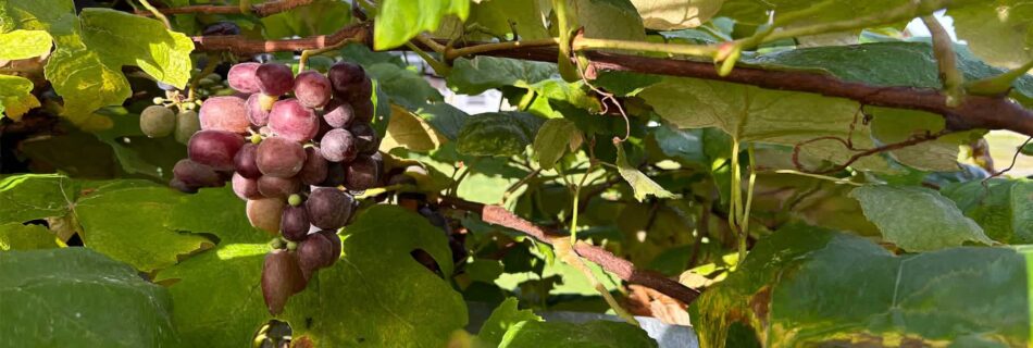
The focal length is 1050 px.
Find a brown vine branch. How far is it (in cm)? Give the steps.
Location: (580, 248)
Endpoints: (447, 196), (695, 298)
Apparent span = √((695 - 447)² + (298 - 196)²) = 268 px
Actual span ≈ 11.7 cm
Depth = focal length · actual span / apparent span = 1050 · 11.7 / 268 = 45.8 cm
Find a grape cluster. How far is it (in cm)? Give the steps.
Location: (288, 160)
Endpoints: (282, 64), (282, 308)
Apparent span = 308 - 64 = 244 px
Actual span ≈ 9.8 cm
Depth = focal length · actual span / apparent span = 1050 · 9.8 / 244 = 42.2 cm
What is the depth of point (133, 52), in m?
0.452
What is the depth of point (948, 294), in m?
0.309
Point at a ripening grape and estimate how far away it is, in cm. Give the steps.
Location: (281, 280)
Endpoints: (275, 314), (285, 250)
Apparent span = √((285 - 275)² + (314 - 250)²) = 65 px
Actual span ≈ 2.6 cm
Depth = focal length · actual span / apparent span = 1050 · 2.6 / 65 = 42.0 cm
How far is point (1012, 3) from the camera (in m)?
0.407
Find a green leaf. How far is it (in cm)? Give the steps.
Location: (764, 116)
Endpoints: (643, 90), (884, 160)
Apparent span = √((884 - 643)² + (160 - 90)²) = 251 px
Actual span ≈ 9.8 cm
Depth = focal length · actual span / apparent span = 1050 · 9.8 / 251 = 41.0 cm
